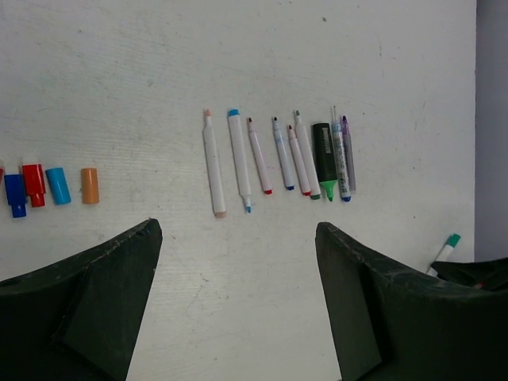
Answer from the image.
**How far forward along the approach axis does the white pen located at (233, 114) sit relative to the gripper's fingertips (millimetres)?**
About 195 mm, forward only.

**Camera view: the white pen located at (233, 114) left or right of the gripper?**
From what I can see, left.

